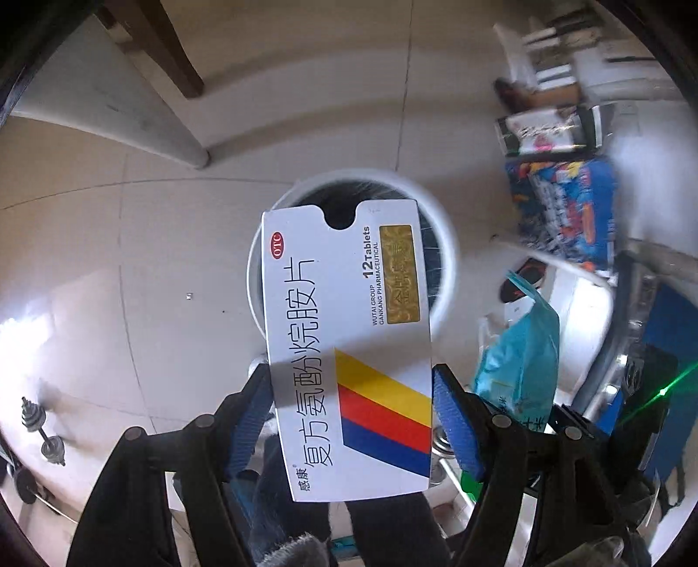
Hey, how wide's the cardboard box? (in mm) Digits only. 70
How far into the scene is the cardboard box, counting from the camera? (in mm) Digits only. 113
